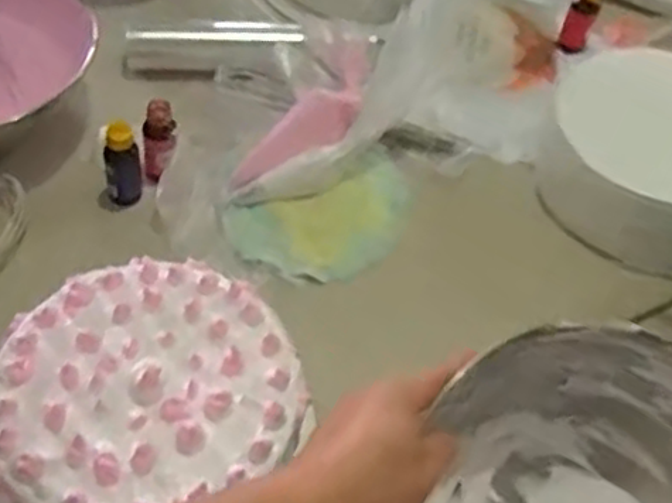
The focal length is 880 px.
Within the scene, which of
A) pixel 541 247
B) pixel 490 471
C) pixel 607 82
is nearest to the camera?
pixel 490 471

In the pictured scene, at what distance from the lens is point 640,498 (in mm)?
582

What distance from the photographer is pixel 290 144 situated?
78.1 centimetres

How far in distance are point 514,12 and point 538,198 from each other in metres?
0.266

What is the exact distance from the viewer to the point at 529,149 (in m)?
0.866

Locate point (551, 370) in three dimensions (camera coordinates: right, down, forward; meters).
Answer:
(0.131, 0.072, 0.562)

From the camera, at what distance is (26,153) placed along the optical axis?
78.3 cm

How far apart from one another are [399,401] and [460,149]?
1.430 ft

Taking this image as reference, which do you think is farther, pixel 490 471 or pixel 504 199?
pixel 504 199

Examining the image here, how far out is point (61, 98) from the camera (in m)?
0.804

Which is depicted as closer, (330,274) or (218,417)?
(218,417)

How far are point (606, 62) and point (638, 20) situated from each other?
5.40 inches

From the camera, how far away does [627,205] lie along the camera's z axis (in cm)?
73.4

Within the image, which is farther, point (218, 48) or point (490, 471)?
point (218, 48)

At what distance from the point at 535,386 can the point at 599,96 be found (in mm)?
351

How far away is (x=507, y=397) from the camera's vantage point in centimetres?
56.0

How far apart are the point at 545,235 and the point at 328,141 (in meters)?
0.201

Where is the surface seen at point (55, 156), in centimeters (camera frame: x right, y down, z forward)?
(-26.0, -8.8, 80.2)

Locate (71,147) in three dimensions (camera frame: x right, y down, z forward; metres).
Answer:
(-0.247, -0.097, 0.809)

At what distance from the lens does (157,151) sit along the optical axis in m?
0.756

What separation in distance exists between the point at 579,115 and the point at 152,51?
0.405m

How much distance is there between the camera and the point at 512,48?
93.6 cm

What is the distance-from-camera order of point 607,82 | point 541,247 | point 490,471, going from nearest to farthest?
1. point 490,471
2. point 541,247
3. point 607,82
